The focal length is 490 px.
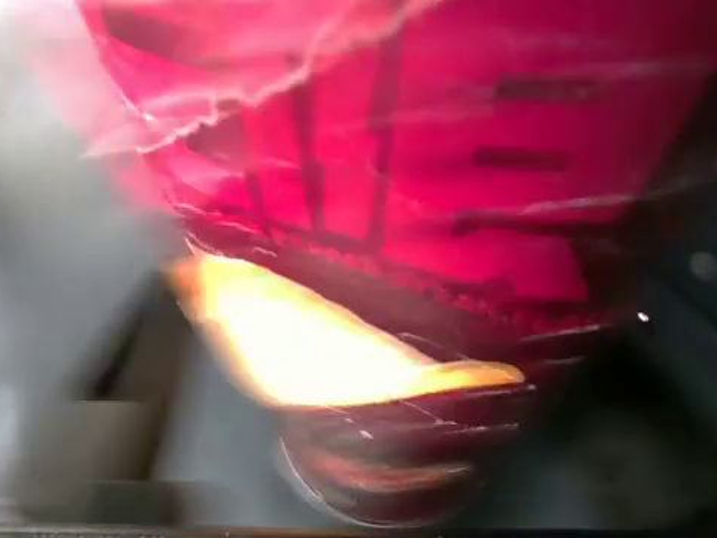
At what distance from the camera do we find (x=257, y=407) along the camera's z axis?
161mm

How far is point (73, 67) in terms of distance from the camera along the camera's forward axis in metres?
0.276

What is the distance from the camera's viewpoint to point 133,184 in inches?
8.64

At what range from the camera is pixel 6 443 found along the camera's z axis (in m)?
0.154

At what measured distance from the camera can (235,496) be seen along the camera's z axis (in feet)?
0.481

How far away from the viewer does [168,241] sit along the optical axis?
0.200 metres

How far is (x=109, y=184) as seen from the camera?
220mm

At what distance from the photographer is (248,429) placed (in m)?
0.158

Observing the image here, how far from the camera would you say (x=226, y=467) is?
15.2cm
